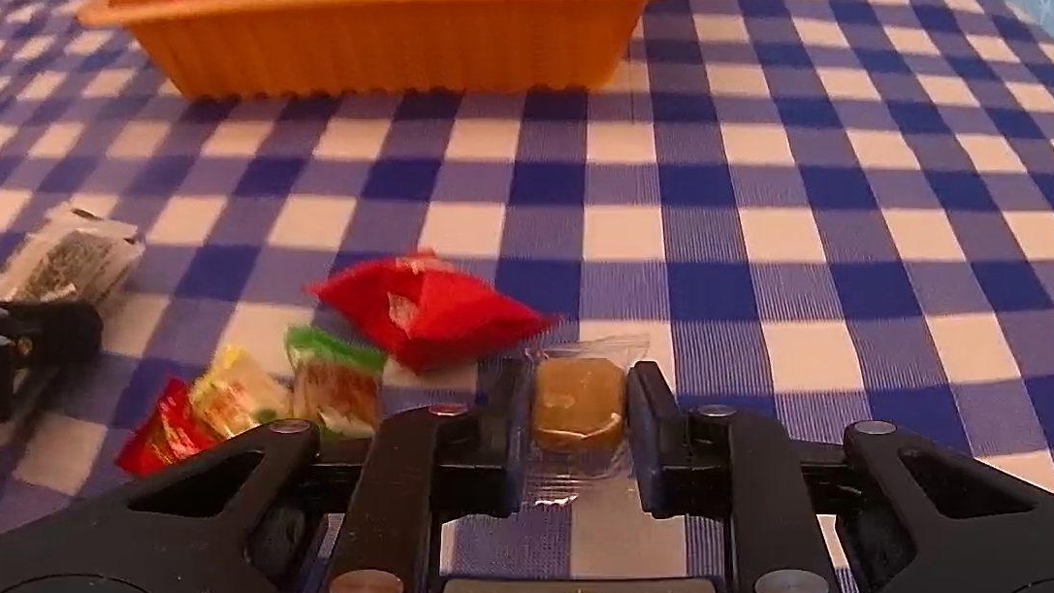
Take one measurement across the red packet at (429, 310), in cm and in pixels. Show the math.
Real span ~ 2.9 cm
Opposite edges: (400, 366), (453, 267)
Apparent span = sqrt((453 - 400)**2 + (366 - 267)**2) = 112 px
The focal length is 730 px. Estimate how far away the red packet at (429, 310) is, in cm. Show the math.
Depth = focal length * real span / apparent span = 730 * 2.9 / 112 = 18.9 cm
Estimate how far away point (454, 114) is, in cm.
30.9
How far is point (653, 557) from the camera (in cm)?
15.9
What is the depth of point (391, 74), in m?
0.314
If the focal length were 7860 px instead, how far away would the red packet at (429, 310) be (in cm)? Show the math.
Depth = focal length * real span / apparent span = 7860 * 2.9 / 112 = 203.5 cm
